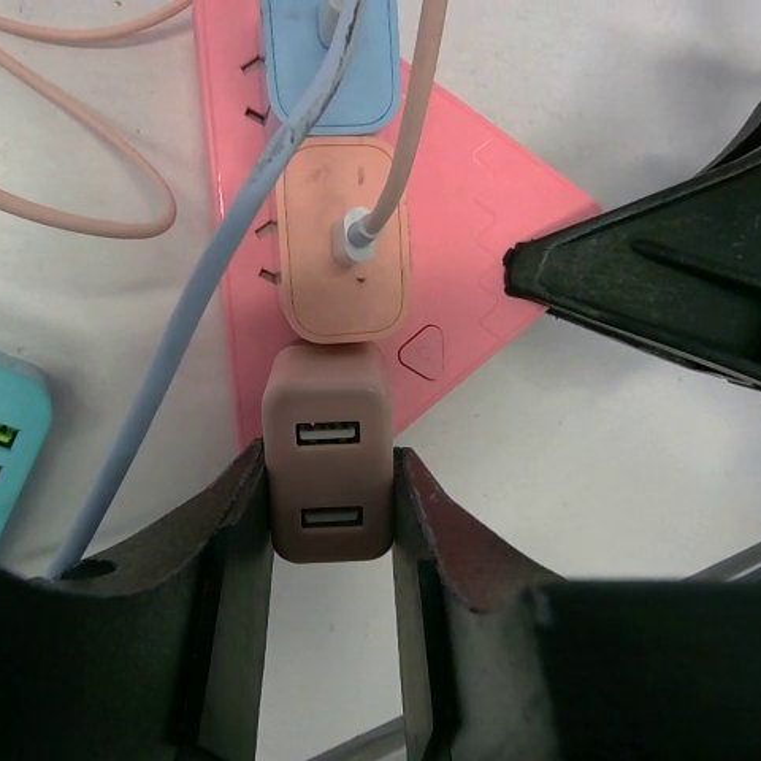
farther target (the blue charger at (x=294, y=57), the pink power strip at (x=478, y=206)): the pink power strip
longest extent of the mauve two-port USB charger at (x=330, y=476): 5 cm
lens-to-mauve two-port USB charger at (x=330, y=476) distance: 12 cm
depth at the orange charger at (x=341, y=238): 13 cm
